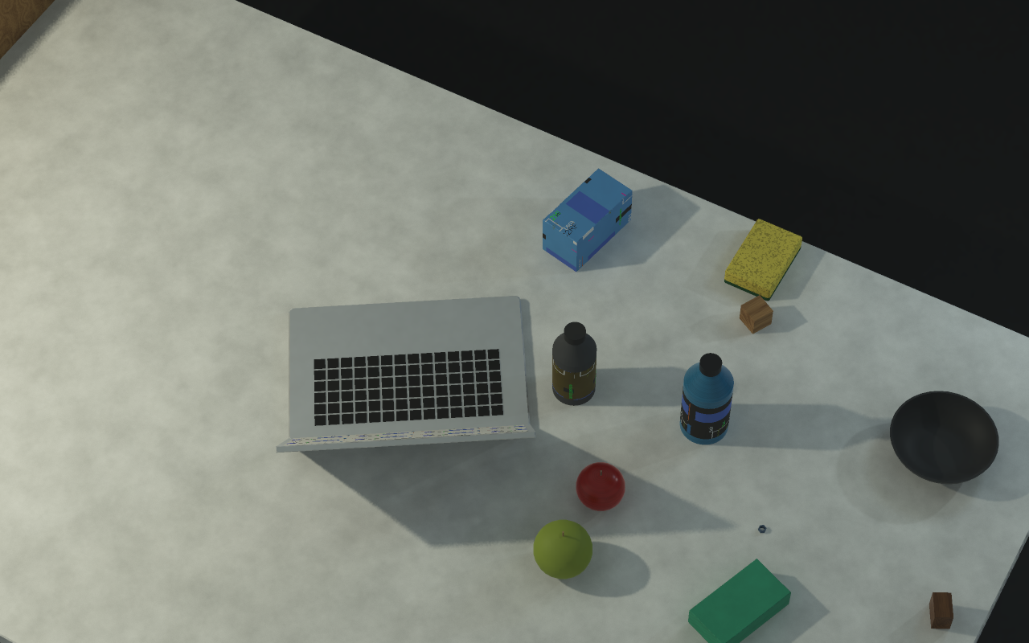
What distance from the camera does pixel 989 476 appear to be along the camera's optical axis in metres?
2.970

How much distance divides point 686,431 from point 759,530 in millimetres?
177

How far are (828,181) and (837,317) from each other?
38.92 inches

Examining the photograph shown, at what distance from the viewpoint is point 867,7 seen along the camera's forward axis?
14.184 feet

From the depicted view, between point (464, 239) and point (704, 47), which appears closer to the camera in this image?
point (464, 239)

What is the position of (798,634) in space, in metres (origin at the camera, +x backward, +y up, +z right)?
(-2.836, -0.410, 0.372)

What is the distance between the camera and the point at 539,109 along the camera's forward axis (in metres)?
4.181

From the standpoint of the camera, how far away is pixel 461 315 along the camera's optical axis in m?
3.120

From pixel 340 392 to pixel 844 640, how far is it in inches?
30.58

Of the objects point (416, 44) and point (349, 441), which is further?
point (416, 44)

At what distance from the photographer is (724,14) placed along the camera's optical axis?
170.00 inches

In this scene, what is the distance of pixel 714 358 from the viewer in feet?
9.512

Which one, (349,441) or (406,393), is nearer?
(349,441)

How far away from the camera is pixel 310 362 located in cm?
307.7

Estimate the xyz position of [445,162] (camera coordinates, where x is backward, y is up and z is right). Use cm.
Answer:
(-329.8, 24.2, -10.5)

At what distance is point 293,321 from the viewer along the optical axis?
10.226ft

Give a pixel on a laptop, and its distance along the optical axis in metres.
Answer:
(407, 374), 3.063 metres

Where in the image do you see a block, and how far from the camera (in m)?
[940, 610], 2.817 m

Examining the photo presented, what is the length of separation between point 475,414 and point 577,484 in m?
0.194
